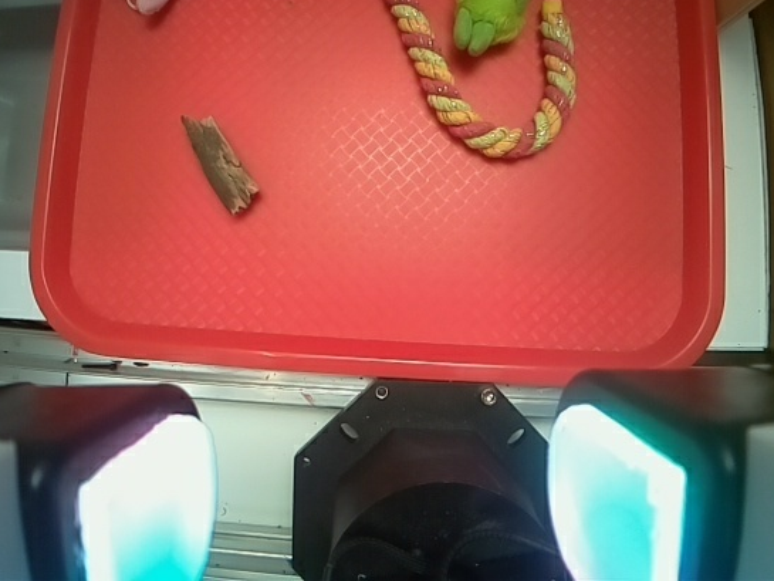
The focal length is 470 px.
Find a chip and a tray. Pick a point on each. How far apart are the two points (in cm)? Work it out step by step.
Chip: pixel (217, 164), depth ≈ 27.1 cm
Tray: pixel (358, 311), depth ≈ 28.0 cm
Difference across the image ≈ 11.9 cm
Depth difference = 28.0 − 27.1 = 0.9 cm
Total distance = √(difference across the image² + depth difference²) = √(11.9² + 0.9²) = 11.9 cm
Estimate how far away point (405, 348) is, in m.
0.27
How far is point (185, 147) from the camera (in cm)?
29.1
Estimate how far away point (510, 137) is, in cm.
27.3
